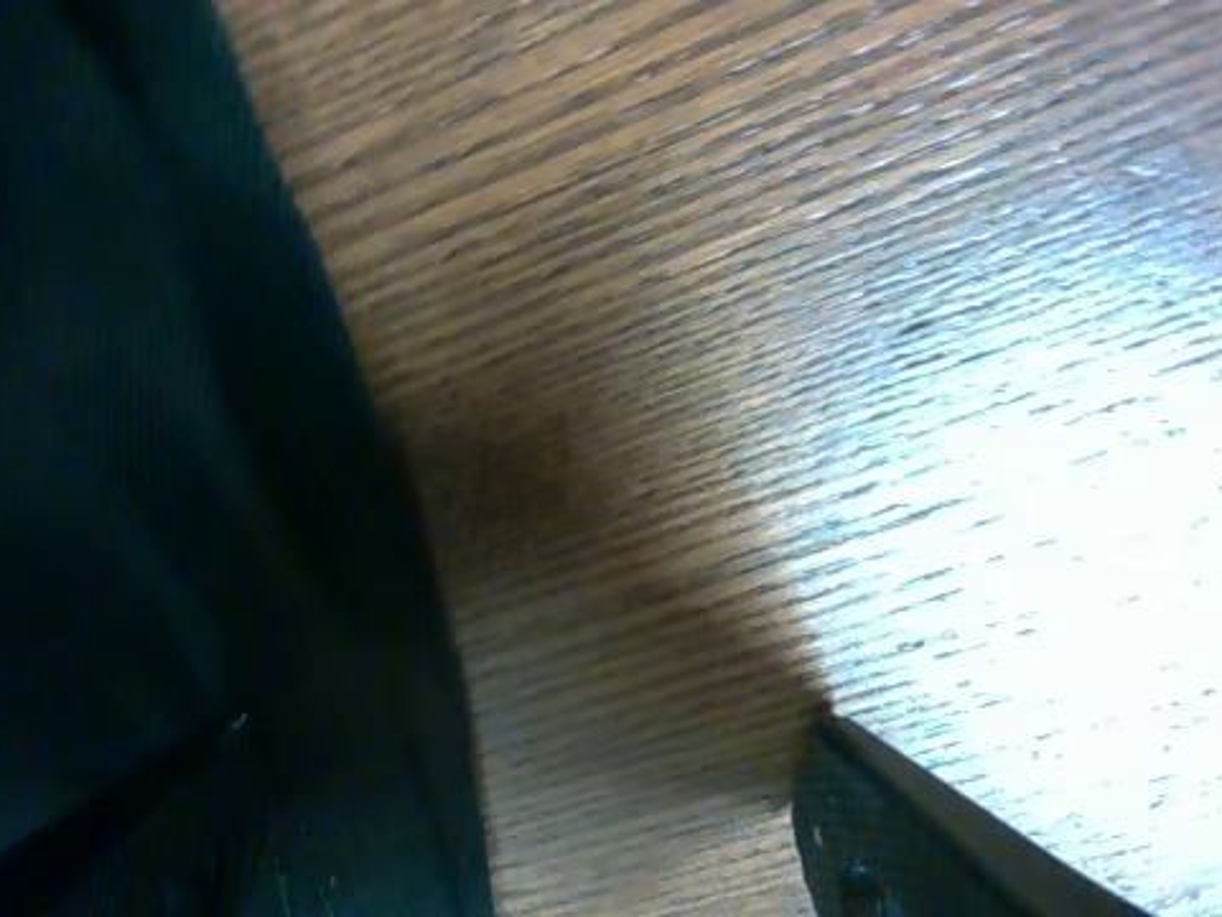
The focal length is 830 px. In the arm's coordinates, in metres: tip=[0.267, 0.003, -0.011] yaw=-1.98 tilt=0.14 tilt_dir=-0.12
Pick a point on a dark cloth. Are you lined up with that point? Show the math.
Dark cloth: at (75, 559)
Going straight down, the gripper lands at: (529, 737)
Gap right in the image ≈ -0.050 m
Gap up in the image ≈ 0.023 m
Image right, in the arm's axes = (cos(yaw), sin(yaw)) = (cos(-1.98), sin(-1.98)) = (-0.398, -0.917)
Image up, in the arm's axes = (-sin(yaw), cos(yaw)) = (0.917, -0.398)
Move = gap right × image right + gap up × image up = -0.050 × (-0.398, -0.917) + 0.023 × (0.917, -0.398) = (0.041, 0.037) m
New position = tip + move = (0.267, 0.003) + (0.041, 0.037) = (0.308, 0.040) m
Length of the move = √(0.041² + 0.037²) = 0.055 m
Lined up (within 0.02 m)? 0.055 ≥ 0.02, so no
